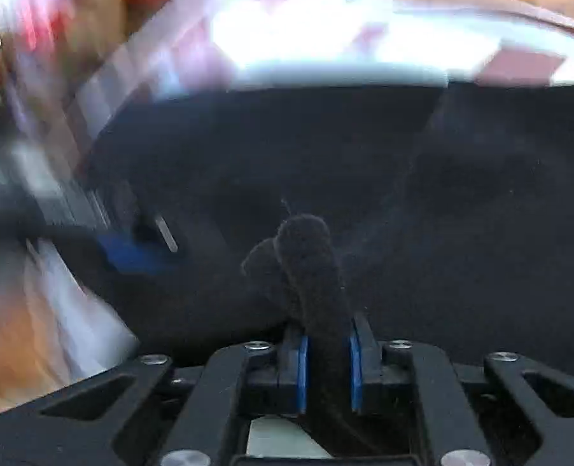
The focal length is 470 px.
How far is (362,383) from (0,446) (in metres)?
0.069

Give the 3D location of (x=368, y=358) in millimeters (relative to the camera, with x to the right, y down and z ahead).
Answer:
(18, 28, 102)

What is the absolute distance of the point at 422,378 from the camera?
8.2 centimetres

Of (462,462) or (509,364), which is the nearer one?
(462,462)

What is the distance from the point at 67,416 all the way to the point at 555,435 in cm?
8.0

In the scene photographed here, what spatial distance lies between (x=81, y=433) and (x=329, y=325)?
7.1cm

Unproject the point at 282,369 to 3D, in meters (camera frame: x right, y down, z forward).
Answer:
(-0.001, 0.029, 0.098)

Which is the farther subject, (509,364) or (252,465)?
(509,364)

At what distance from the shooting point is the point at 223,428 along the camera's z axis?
0.068 m

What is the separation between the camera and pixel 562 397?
73 mm

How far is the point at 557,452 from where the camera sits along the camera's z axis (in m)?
0.054

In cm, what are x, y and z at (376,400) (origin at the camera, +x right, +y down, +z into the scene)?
(1.8, 3.5, 9.3)

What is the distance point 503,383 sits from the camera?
7.8cm

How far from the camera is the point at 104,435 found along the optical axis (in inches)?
2.47

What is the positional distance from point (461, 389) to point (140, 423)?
0.056 metres

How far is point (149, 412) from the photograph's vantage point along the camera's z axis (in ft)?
0.252

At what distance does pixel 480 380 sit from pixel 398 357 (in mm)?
20

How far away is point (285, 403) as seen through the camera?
9.3 cm

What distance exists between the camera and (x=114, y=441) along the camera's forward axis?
0.206 ft
